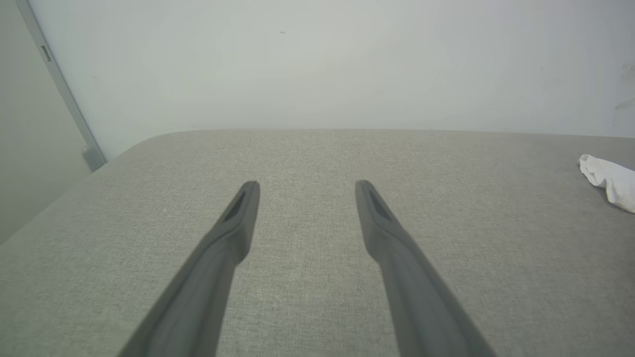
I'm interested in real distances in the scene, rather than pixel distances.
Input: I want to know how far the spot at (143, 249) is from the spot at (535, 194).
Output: The distance from the spot at (143, 249) to the spot at (535, 194) is 0.43 m.
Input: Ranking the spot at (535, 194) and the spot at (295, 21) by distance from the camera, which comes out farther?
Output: In this photo, of the spot at (535, 194) and the spot at (295, 21), the more distant one is the spot at (295, 21).
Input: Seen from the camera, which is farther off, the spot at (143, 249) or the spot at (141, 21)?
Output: In this photo, of the spot at (143, 249) and the spot at (141, 21), the more distant one is the spot at (141, 21).
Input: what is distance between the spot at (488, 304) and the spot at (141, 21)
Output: distance from the spot at (488, 304) to the spot at (141, 21) is roughly 0.78 m
